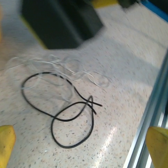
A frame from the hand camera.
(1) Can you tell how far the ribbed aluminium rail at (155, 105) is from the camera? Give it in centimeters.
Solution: Somewhere near 32.3 centimeters.
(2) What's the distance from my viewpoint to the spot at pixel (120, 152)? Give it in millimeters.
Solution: Somewhere near 251 millimeters.
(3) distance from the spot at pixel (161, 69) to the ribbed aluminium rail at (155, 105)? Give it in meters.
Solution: About 0.119 meters.
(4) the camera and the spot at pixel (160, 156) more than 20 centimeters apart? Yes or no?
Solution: No
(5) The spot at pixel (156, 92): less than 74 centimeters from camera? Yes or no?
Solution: Yes
